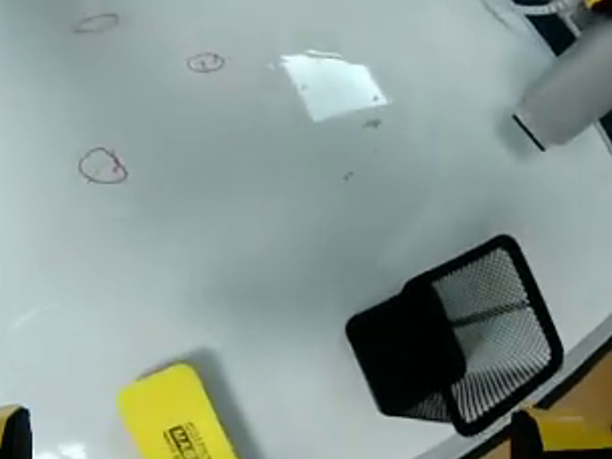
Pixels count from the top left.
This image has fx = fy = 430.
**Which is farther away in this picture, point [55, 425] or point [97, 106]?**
Point [97, 106]

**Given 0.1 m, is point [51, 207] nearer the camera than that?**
No

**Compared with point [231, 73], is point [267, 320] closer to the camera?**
Yes

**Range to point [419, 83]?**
Approximately 0.367 m

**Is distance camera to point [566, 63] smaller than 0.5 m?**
Yes

